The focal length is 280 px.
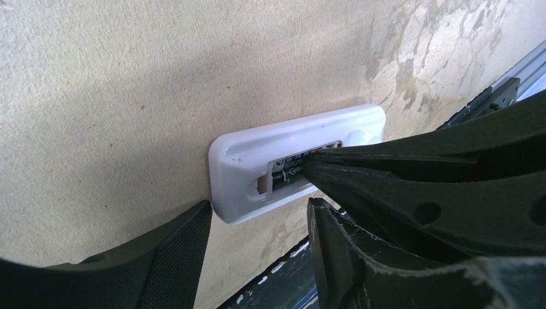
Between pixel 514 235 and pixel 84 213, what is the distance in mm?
143

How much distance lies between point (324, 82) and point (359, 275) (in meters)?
0.124

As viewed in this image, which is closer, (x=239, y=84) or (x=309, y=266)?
(x=239, y=84)

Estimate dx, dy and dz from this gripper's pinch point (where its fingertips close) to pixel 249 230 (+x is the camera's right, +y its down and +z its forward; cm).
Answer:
(-1.0, 2.3, 3.0)

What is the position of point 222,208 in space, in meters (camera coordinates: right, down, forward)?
(-0.027, 0.026, 0.137)

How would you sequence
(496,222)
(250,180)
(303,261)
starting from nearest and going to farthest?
(496,222)
(250,180)
(303,261)

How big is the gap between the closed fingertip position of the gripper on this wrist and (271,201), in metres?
0.006

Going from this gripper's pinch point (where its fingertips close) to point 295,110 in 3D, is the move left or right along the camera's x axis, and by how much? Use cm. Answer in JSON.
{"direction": "right", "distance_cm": 1.9}

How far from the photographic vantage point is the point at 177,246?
10.1 centimetres

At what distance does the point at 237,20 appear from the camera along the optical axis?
0.125 meters

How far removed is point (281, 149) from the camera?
0.144 meters

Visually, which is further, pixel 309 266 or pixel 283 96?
pixel 309 266

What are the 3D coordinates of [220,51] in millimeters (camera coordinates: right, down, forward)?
(-26, -48, 125)

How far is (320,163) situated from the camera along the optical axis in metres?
0.145

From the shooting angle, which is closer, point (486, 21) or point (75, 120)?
point (75, 120)

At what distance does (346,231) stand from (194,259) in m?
0.068

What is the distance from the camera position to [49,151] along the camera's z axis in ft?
0.327

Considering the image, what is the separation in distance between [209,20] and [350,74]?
0.103m

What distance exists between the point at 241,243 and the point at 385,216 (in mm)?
102

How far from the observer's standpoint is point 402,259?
7.3cm

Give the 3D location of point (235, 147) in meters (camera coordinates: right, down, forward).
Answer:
(-0.020, -0.004, 0.130)

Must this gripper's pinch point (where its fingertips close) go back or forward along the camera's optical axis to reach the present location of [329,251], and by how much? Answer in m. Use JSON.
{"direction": "back", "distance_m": 0.033}

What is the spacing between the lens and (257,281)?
0.656 feet

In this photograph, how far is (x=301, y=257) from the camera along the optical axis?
22.0cm

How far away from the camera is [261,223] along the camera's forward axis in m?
0.183

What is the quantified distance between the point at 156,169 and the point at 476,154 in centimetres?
12.5

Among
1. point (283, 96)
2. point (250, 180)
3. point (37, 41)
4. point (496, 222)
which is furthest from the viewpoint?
point (283, 96)
